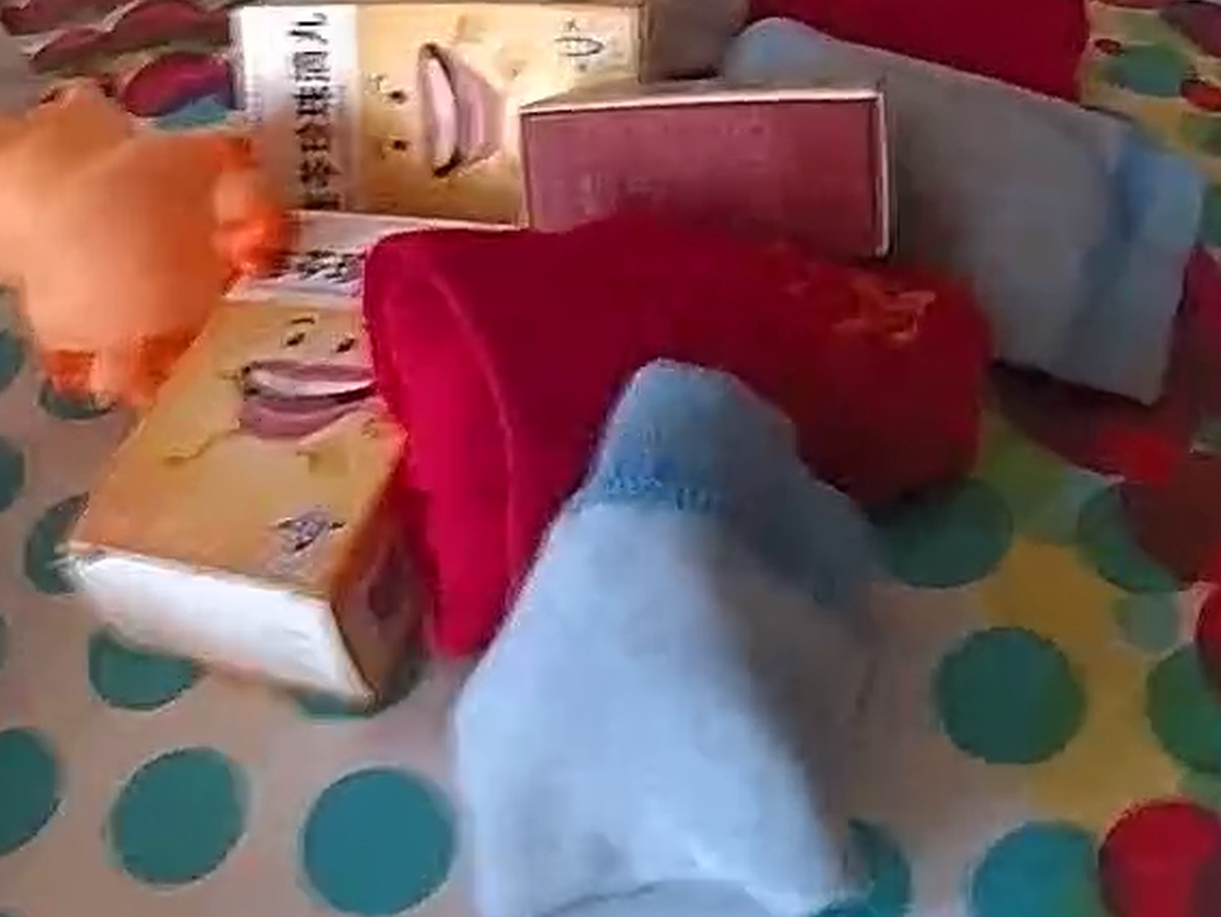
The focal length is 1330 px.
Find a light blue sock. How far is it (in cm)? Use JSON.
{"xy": [656, 723], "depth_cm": 15.8}
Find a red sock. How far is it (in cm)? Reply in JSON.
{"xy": [514, 344], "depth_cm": 17.6}
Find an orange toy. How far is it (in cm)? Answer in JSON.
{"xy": [117, 227], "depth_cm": 22.2}
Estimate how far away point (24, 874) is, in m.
0.198
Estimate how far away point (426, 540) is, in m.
0.205
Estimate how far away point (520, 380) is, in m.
0.176
